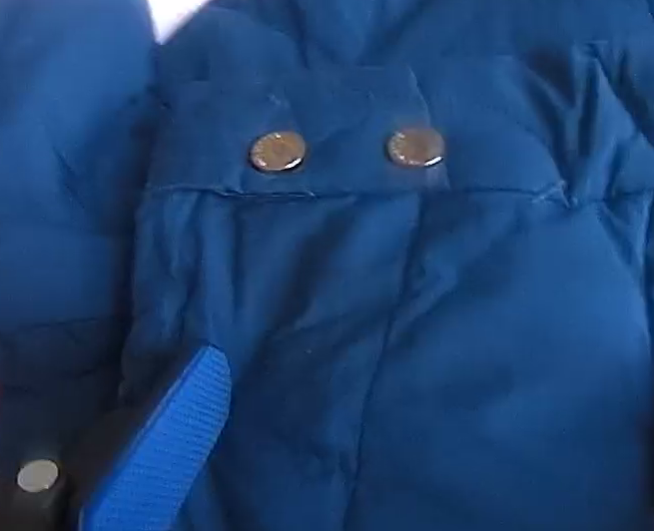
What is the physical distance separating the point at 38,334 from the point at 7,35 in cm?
10.4

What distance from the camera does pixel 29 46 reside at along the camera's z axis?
0.555ft

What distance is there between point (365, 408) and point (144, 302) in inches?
1.99

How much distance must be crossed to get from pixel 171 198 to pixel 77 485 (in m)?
0.070

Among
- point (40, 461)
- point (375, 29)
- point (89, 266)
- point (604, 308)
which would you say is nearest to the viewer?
point (40, 461)

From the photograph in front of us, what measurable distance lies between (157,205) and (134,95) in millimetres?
71

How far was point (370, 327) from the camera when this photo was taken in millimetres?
112

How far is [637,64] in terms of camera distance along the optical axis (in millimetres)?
131

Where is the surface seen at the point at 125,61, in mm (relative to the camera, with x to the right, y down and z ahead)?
(-69, -63, 188)

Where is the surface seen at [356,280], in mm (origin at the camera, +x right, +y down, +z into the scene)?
(6, 3, 117)

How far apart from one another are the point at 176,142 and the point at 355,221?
0.169 feet

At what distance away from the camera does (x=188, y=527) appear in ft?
0.342

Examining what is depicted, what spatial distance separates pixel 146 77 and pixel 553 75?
0.130 meters

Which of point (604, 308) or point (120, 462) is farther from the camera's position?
point (604, 308)

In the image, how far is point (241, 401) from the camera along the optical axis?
114mm

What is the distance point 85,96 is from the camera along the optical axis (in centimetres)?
17.4

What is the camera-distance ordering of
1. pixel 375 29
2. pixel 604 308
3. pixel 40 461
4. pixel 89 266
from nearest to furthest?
pixel 40 461
pixel 604 308
pixel 89 266
pixel 375 29

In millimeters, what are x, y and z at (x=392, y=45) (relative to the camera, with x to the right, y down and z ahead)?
(19, -69, 185)

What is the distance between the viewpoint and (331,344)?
0.367 ft

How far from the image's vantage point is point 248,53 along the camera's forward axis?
0.636ft

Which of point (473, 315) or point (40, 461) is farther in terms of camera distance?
point (473, 315)

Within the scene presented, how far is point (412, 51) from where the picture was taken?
18.2 centimetres

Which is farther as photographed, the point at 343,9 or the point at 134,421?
the point at 343,9
